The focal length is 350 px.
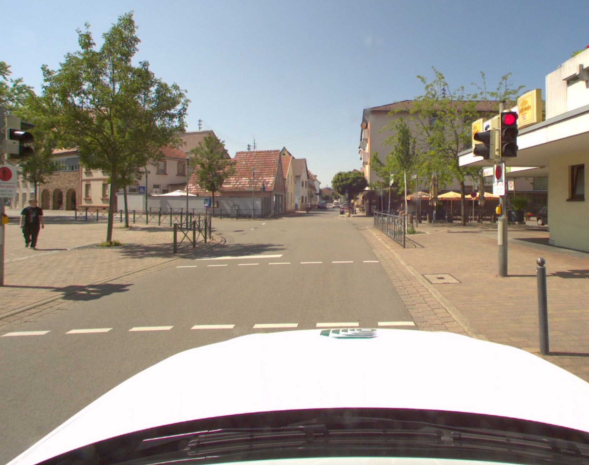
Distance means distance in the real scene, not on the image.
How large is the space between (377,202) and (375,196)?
0.68 metres

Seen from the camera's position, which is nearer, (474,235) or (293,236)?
(474,235)

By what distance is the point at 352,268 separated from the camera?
743cm

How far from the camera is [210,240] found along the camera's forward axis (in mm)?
15300

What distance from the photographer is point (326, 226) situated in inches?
850

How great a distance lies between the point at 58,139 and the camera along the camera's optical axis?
13.0 metres

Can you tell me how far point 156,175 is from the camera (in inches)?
1851

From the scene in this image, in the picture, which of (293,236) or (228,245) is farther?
(293,236)

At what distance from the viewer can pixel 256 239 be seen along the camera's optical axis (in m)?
15.9

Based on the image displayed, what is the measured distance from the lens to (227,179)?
41.3 meters

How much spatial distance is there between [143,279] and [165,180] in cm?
4331

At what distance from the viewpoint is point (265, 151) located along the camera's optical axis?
41.8 metres

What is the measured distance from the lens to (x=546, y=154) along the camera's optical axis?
29.3 ft

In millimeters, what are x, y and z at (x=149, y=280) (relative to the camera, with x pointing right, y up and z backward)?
(-2803, -899, -7508)

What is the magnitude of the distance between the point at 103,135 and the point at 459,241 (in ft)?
43.9

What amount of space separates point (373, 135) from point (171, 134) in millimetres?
30576

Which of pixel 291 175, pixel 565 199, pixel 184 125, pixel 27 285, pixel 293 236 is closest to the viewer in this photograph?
pixel 27 285

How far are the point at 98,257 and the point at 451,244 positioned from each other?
10.4 meters

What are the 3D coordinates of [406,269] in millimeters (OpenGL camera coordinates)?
(2414, -776, -7252)

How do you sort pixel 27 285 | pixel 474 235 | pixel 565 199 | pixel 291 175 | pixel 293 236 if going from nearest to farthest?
1. pixel 27 285
2. pixel 565 199
3. pixel 474 235
4. pixel 293 236
5. pixel 291 175

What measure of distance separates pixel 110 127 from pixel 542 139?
14371 mm

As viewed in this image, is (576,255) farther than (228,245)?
No

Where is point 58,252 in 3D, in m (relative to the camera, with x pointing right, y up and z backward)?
(-7.04, -0.53, -11.80)
